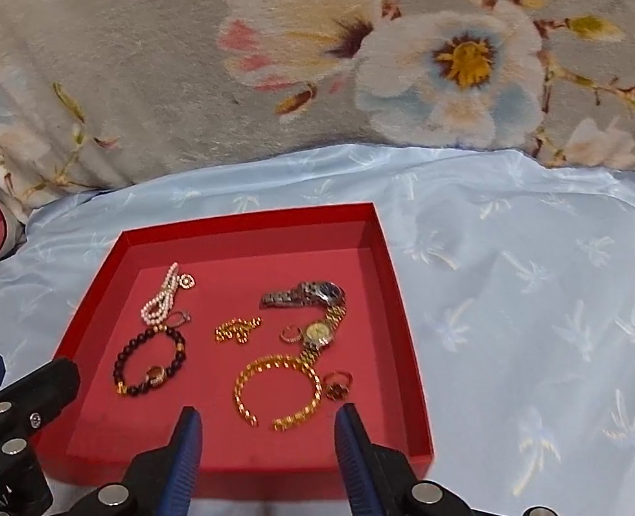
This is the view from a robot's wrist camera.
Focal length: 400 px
Input: Not the pixel distance, the real one: how far is the surface at <365, 86> from the surface at <20, 269>? (in m)
Output: 0.463 meters
Input: Find the depth of the surface at <365, 86>. (in m)
Output: 0.421 meters
Input: How far is the surface at <40, 112> from me, looking through this camera? (in m)
Output: 0.428 meters
